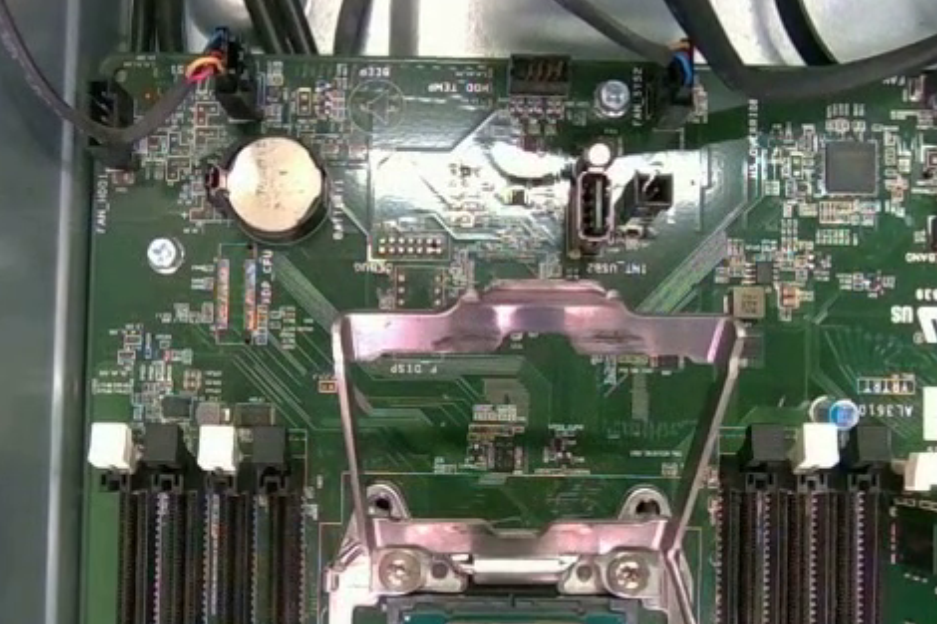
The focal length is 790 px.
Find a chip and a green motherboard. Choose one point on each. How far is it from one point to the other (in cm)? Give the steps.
Chip: at (852, 174), depth: about 17.0 cm
Green motherboard: at (896, 246), depth: about 17.0 cm
Gap across the image: about 1.8 cm
Depth gap = 17.0 - 17.0 = 0.0 cm
Total distance = sqrt(gap across the image^2 + depth gap^2) = sqrt(1.8^2 + 0.0^2) = 1.8 cm
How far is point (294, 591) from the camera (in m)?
0.164
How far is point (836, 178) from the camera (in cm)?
17.0
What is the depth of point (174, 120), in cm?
16.9
